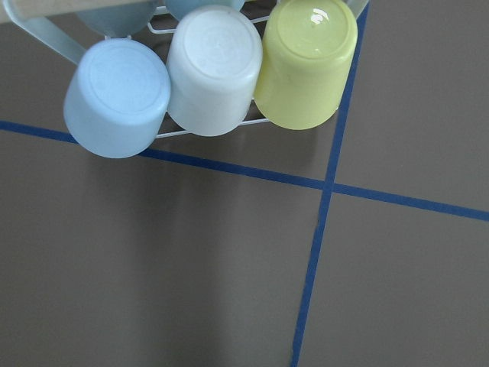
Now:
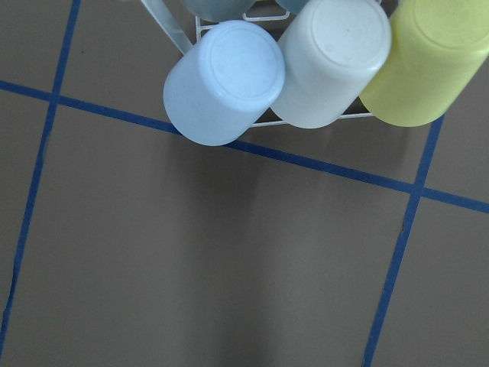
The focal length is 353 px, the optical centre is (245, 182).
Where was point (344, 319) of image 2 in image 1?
[271, 313]
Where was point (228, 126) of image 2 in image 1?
[123, 139]
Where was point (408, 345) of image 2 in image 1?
[332, 332]
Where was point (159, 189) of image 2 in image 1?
[82, 204]
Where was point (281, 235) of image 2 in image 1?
[206, 238]
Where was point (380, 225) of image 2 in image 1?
[297, 221]
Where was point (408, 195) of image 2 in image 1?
[320, 191]
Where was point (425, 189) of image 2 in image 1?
[335, 184]
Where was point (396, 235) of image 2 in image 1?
[313, 229]
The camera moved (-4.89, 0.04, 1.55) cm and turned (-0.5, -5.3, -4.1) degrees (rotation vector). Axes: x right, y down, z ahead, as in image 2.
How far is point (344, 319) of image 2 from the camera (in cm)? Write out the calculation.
In image 1: (271, 313)
Lens distortion: small
With the camera's turn undone = (271, 313) rotated by (0.5, 5.3, 4.1) degrees = (295, 313)
Disparity in x = 295 - 344 = -49 px
Pixels from centre = 295 - 245 = 50 px
Depth = (focal length * move right - pixels from centre * move ahead) / disparity = (353 * (-4.89) - 50 * 1.55) / (-49) = (-1726.17 - 77.5) / (-49) = -1803.67 / (-49) = 36.8 cm
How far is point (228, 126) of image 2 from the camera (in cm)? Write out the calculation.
In image 1: (123, 139)
Lens distortion: small
With the camera's turn undone = (123, 139) rotated by (0.5, 5.3, 4.1) degrees = (162, 130)
Disparity in x = 162 - 228 = -66 px
Pixels from centre = 162 - 245 = -83 px
Depth = (focal length * move right - pixels from centre * move ahead) / disparity = (353 * (-4.89) - (-83) * 1.55) / (-66) = (-1726.17 - (-128.65)) / (-66) = -1597.52 / (-66) = 24.2 cm
